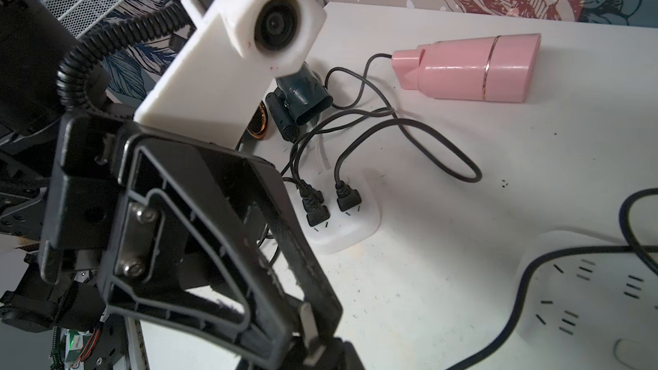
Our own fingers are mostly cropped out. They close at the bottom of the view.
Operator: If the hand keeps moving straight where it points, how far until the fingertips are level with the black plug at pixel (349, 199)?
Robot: Roughly 225 mm
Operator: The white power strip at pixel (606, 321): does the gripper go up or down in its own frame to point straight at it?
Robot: Down
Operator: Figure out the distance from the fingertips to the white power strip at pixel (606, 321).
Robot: Roughly 259 mm
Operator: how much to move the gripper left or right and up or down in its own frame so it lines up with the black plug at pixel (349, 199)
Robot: 55 mm right, 54 mm down
